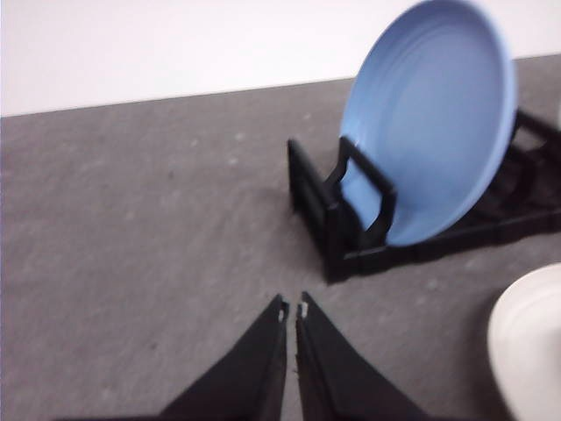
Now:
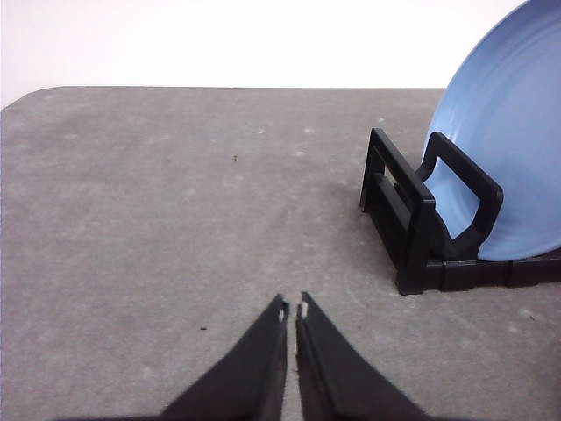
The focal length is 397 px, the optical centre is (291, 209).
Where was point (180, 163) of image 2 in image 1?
[117, 188]
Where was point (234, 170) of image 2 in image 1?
[171, 187]
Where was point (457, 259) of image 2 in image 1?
[370, 247]
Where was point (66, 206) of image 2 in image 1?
[8, 249]
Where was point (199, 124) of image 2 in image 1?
[132, 143]
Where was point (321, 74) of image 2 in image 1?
[248, 76]
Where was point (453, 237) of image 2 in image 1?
[366, 228]
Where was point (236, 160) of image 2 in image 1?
[172, 177]
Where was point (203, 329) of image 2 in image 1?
[154, 348]
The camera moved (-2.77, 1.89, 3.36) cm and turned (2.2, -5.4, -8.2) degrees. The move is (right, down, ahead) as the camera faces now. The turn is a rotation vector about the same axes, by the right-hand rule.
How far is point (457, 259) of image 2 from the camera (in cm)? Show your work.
Same point in image 1: (370, 247)
Lens distortion: small
Corrected for the turn = (370, 247) rotated by (-2.2, 5.4, 8.2) degrees = (403, 277)
Parallax in x = 403 − 457 = -54 px
Pixels from centre = 403 − 291 = 112 px
Depth = (focal length × move right − pixels from centre × move ahead) / parallax = (397 × (-2.77) − 112 × 3.36) / (-54) = (-1099.69 − 376.32) / (-54) = -1476.01 / (-54) = 27.3 cm
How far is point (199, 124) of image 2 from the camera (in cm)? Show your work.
Same point in image 1: (132, 143)
Lens distortion: small
Corrected for the turn = (132, 143) rotated by (-2.2, 5.4, 8.2) degrees = (184, 142)
Parallax in y = 142 − 124 = 18 px
Pixels from centre = 142 − 209 = -67 px
Depth = (focal length × move down − pixels from centre × move ahead) / parallax = (397 × 1.89 − (-67) × 3.36) / 18 = (750.33 − (-225.12)) / 18 = 975.45 / 18 = 54.2 cm
